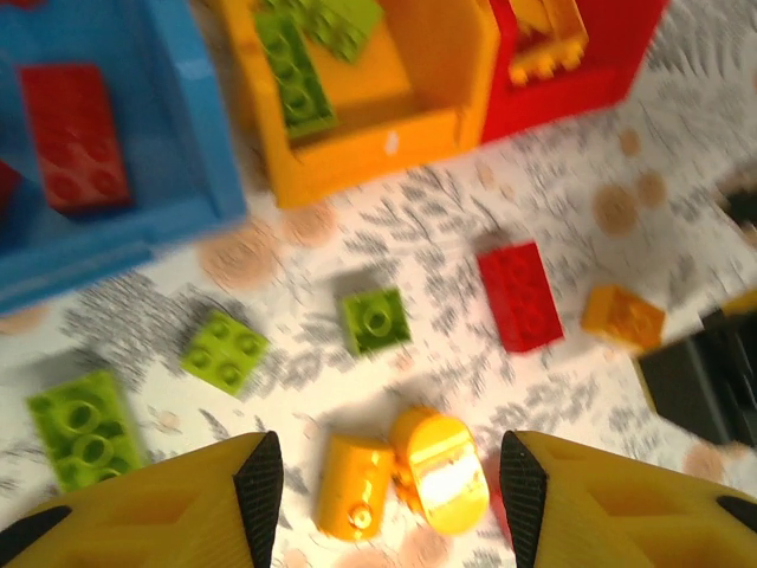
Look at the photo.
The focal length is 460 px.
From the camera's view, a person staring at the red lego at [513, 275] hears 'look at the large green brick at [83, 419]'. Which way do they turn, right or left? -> Left
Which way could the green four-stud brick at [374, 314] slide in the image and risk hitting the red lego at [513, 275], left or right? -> Right
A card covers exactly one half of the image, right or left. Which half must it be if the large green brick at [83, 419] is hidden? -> Left
